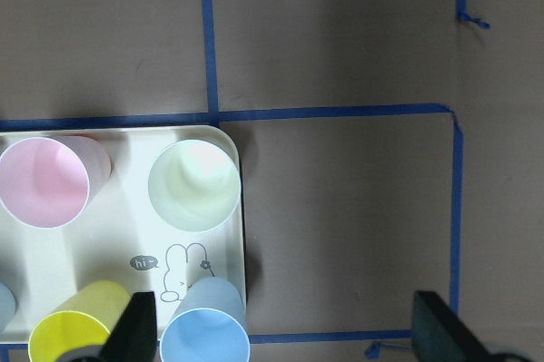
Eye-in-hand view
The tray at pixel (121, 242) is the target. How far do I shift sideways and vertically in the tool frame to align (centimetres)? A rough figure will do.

Left: 15 centimetres and down: 7 centimetres.

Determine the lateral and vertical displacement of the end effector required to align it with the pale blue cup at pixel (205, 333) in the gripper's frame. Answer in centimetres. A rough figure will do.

Left: 6 centimetres and down: 16 centimetres.

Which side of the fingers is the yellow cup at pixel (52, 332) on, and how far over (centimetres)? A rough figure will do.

Left: 20 centimetres.

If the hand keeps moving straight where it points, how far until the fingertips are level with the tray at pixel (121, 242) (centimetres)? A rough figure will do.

27 centimetres.

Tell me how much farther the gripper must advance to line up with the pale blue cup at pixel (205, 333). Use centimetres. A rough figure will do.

25 centimetres.

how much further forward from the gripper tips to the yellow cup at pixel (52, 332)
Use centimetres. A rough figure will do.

21 centimetres.

